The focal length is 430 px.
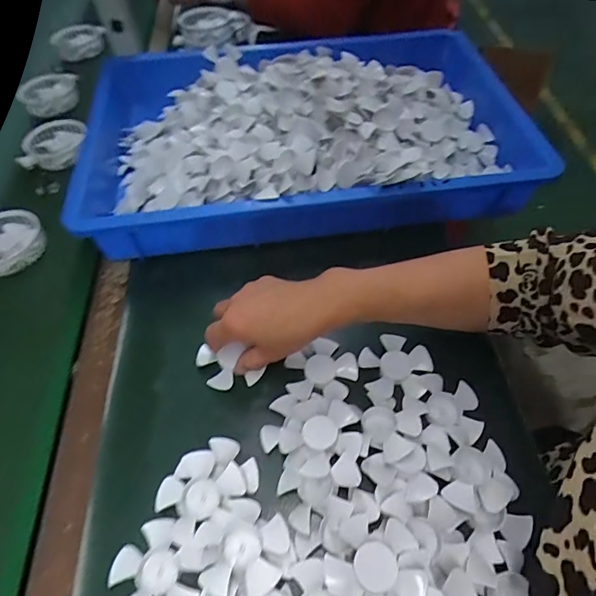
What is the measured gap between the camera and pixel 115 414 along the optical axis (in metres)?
0.417

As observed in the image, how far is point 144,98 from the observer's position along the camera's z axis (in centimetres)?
68.5

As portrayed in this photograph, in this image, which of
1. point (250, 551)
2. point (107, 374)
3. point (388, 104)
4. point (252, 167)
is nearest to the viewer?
point (250, 551)

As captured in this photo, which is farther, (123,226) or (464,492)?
(123,226)

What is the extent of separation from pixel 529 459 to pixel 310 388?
20.8 cm

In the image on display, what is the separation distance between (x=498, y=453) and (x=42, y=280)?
54.0 cm

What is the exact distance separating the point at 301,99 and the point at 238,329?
34.1 cm

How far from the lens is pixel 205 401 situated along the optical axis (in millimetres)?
430

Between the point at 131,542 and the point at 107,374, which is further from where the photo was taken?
the point at 107,374

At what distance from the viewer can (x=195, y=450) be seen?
38.3cm

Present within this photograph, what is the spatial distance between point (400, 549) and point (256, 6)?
1202 mm

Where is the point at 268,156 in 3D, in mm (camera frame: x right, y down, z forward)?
(-35, -169, 517)

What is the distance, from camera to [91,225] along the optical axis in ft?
1.516

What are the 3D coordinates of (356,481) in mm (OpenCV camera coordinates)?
(49, 151, 358)

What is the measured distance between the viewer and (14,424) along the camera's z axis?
0.469 m

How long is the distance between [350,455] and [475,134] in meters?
0.467

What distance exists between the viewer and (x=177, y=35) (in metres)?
0.764

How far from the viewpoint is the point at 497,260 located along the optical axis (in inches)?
14.92

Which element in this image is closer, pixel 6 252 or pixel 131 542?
pixel 131 542

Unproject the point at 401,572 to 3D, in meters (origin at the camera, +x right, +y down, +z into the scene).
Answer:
(0.075, 0.198, 0.313)

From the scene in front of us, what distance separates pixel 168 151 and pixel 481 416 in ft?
1.608

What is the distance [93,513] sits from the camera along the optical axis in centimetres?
36.9

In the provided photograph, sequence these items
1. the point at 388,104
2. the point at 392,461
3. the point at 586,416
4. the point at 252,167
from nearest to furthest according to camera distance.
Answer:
the point at 392,461 < the point at 252,167 < the point at 388,104 < the point at 586,416
